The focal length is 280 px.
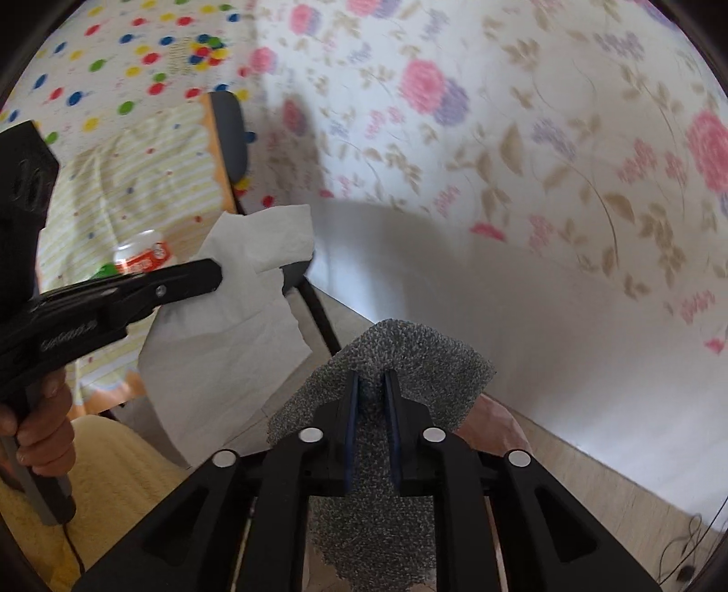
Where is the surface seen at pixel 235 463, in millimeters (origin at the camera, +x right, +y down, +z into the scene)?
(-36, 42, 62)

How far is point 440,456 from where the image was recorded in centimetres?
6.8

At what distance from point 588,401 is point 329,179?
2.751 ft

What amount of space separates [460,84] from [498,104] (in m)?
0.07

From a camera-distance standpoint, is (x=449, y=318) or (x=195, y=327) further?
(x=449, y=318)

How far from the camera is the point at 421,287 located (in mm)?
669

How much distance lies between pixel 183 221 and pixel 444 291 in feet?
2.00

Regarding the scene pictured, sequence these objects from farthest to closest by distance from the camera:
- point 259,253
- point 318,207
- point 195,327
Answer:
1. point 318,207
2. point 259,253
3. point 195,327

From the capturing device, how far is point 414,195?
21.10 inches

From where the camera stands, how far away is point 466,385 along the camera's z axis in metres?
0.14

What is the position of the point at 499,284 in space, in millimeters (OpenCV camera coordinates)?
(252, -49, 488)

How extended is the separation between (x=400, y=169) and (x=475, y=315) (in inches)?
13.68

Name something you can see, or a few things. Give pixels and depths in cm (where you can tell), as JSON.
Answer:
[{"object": "red label", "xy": [141, 260], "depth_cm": 37.6}, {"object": "tissue", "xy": [236, 319], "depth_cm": 15.3}, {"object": "green bottle", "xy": [102, 271]}, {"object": "grey knitted cloth", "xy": [409, 355], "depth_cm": 13.5}]

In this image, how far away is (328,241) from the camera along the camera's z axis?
89.5 centimetres

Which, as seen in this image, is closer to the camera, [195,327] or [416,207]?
[195,327]

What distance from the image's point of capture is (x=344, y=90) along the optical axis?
0.50 meters

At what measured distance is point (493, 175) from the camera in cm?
38.5

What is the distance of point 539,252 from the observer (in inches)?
15.42
